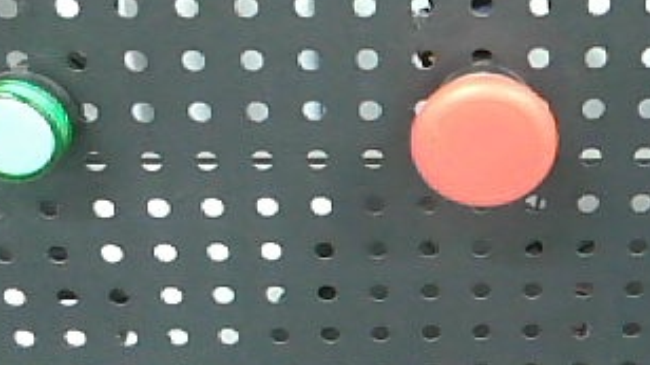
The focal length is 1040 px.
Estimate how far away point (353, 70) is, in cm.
28.9
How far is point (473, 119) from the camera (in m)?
0.269
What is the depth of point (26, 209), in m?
0.306
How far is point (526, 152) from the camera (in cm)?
27.3
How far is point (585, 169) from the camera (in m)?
0.302
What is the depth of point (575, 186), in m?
0.304
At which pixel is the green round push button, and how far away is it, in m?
(13, 127), 0.280 m
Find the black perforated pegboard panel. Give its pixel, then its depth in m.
(262, 161), 0.299 m
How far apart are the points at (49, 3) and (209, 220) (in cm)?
7.6
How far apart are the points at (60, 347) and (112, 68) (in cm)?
10.2
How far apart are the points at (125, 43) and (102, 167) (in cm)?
4.1
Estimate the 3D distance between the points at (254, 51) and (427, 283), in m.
0.090
